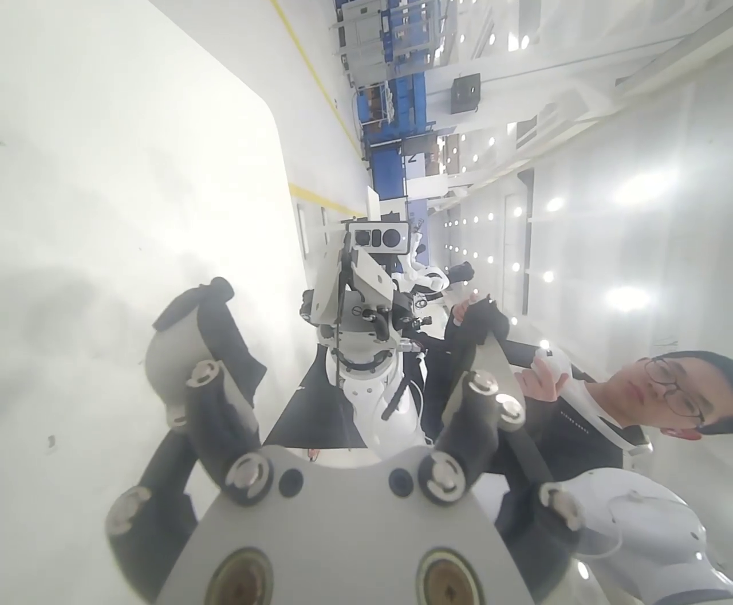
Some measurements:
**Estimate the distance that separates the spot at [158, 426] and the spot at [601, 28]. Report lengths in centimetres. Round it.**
953 centimetres.

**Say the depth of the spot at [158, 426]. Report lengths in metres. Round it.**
0.26 metres.

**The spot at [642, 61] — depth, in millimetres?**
5506 millimetres.

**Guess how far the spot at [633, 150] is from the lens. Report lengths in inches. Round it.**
236 inches.

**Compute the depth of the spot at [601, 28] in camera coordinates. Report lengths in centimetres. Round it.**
539 centimetres.

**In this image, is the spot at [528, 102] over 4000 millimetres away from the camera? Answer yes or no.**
Yes.

